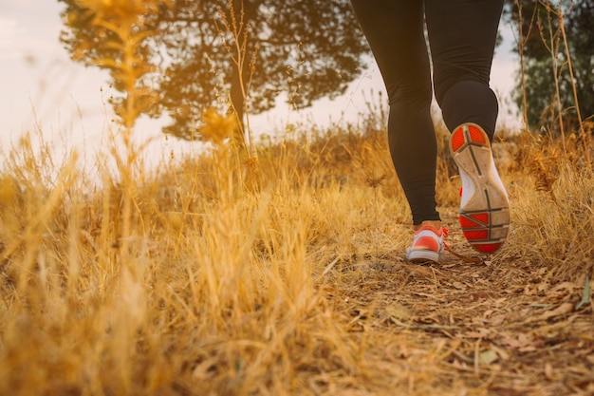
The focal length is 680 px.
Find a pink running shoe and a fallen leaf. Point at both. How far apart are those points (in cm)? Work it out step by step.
Pink running shoe: at (480, 190), depth ≈ 130.4 cm
Fallen leaf: at (556, 311), depth ≈ 116.6 cm
Gap across the image ≈ 22.9 cm
Depth gap = 130.4 - 116.6 = 13.8 cm
Straight-line distance = sqrt(gap across the image^2 + depth gap^2) = sqrt(22.9^2 + 13.8^2) = 26.7 cm
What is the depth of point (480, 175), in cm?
130.3
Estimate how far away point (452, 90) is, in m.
1.35
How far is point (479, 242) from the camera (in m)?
1.34
